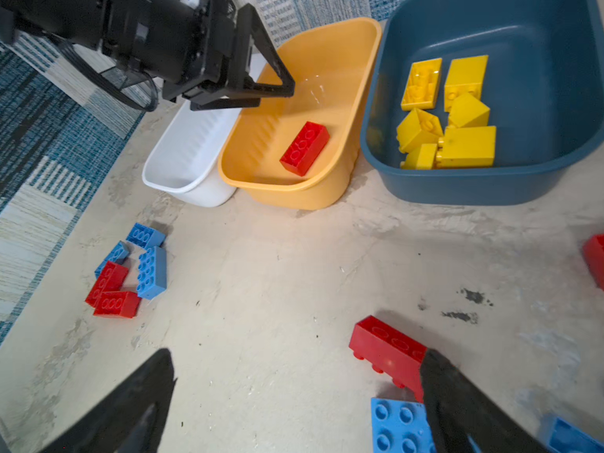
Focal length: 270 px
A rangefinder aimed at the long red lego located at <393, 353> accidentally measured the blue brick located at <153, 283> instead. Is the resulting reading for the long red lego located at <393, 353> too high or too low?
too high
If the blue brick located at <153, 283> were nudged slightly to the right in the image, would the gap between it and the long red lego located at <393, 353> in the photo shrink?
yes
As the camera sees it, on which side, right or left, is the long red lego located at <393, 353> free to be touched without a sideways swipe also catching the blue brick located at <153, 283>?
right
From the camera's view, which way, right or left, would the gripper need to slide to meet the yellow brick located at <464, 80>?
right
